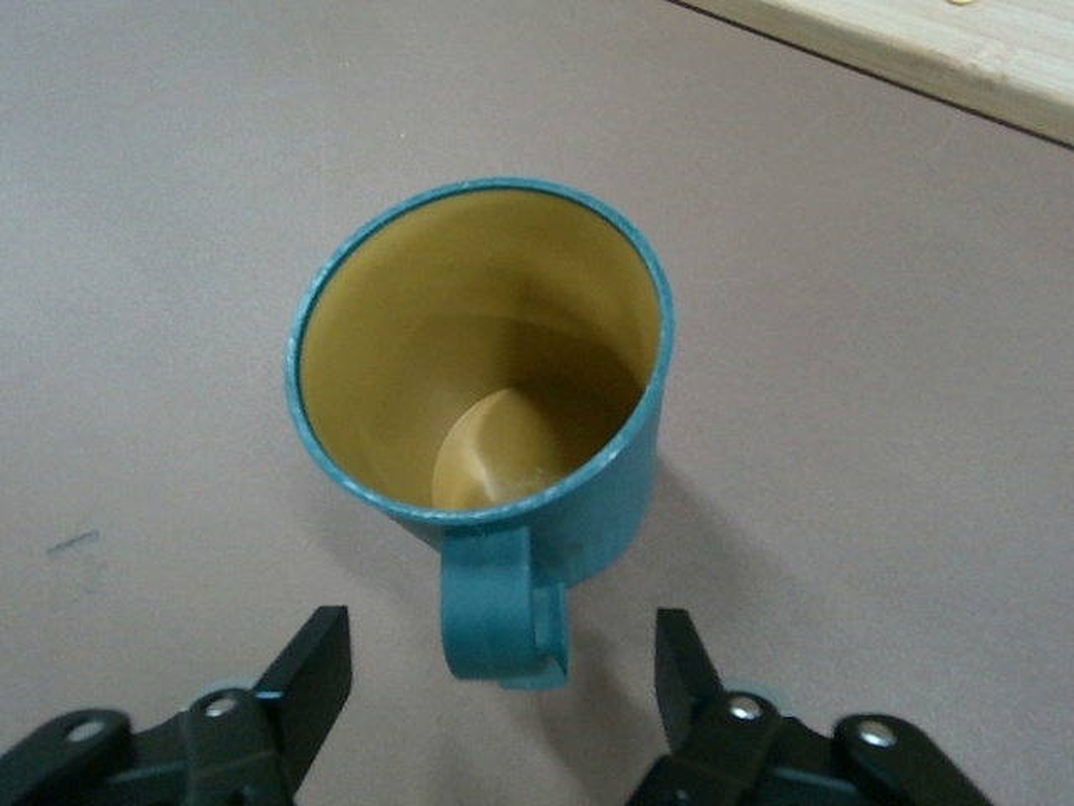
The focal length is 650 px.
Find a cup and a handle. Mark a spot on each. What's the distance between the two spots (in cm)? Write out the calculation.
Cup: at (479, 345), depth: about 20.4 cm
Handle: at (500, 622), depth: about 11.8 cm
Gap in the image plane: about 6.0 cm
Depth gap = 20.4 - 11.8 = 8.6 cm
Distance = sqrt(gap in the image plane^2 + depth gap^2) = sqrt(6.0^2 + 8.6^2) = 10.5 cm
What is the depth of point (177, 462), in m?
0.24
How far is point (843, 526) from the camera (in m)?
0.20
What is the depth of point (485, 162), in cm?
29.1
